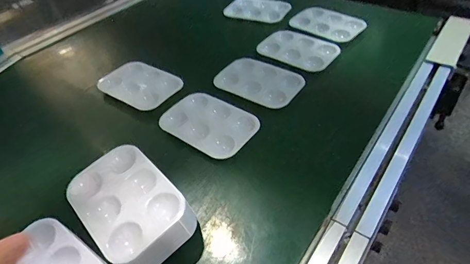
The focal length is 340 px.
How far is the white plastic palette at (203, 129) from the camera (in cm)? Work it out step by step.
Edges: (174, 104), (245, 144)
Actual size ≈ 10.8 cm
Apparent size = √((245 − 174)² + (144 − 104)²) = 81 px
Distance from the camera = focal length × actual size ÷ apparent size = 340 × 10.8 ÷ 81 = 45.3 cm
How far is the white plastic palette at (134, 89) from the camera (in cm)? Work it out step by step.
Edges: (96, 86), (183, 82)
Actual size ≈ 13.5 cm
Apparent size = √((183 − 96)² + (86 − 82)²) = 87 px
Distance from the camera = focal length × actual size ÷ apparent size = 340 × 13.5 ÷ 87 = 52.8 cm
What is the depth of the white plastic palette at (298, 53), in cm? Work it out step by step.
Edges: (263, 39), (333, 61)
Actual size ≈ 12.3 cm
Apparent size = √((333 − 263)² + (61 − 39)²) = 73 px
Distance from the camera = focal length × actual size ÷ apparent size = 340 × 12.3 ÷ 73 = 57.3 cm
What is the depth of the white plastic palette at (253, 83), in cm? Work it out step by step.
Edges: (222, 69), (296, 95)
Actual size ≈ 11.9 cm
Apparent size = √((296 − 222)² + (95 − 69)²) = 78 px
Distance from the camera = focal length × actual size ÷ apparent size = 340 × 11.9 ÷ 78 = 51.9 cm
